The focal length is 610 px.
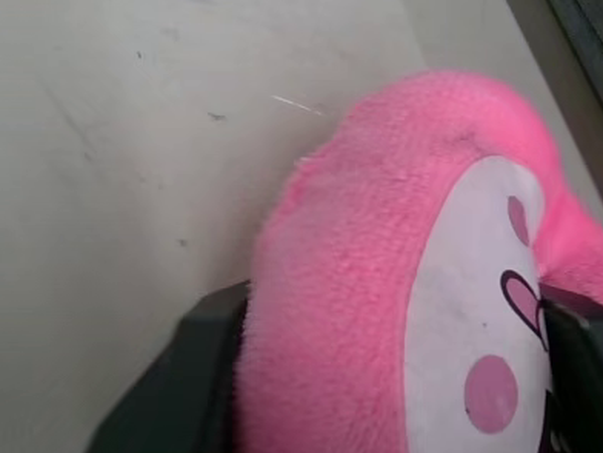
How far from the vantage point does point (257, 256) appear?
3.10 inches

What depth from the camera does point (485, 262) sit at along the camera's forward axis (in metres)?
0.075

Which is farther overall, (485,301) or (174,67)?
(174,67)

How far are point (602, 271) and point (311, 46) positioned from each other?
0.074 meters

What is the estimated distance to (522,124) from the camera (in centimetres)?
9.7

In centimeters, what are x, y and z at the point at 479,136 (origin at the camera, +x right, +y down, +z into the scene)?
(2.7, -1.3, 9.0)

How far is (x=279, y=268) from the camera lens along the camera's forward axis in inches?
2.89

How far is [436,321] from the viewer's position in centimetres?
6.7

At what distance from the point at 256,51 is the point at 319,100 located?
1.7 centimetres

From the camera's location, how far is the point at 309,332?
6.6 centimetres

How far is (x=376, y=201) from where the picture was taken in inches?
2.94

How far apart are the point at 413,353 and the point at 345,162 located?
3.2 centimetres

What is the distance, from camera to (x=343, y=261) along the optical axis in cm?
7.0

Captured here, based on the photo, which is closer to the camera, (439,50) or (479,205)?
(479,205)

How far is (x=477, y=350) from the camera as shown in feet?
0.225

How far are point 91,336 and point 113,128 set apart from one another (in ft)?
0.124

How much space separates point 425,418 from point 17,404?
0.058m

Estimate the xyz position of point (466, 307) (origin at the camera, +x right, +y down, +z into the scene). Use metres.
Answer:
(0.019, 0.010, 0.070)

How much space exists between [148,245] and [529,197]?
6.2 cm

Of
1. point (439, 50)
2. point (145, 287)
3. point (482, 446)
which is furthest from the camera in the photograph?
point (439, 50)

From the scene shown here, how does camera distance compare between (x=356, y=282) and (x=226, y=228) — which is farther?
(x=226, y=228)

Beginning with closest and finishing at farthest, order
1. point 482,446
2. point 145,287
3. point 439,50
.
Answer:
1. point 482,446
2. point 145,287
3. point 439,50

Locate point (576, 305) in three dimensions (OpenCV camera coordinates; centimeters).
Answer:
(3.8, 1.1, 8.2)
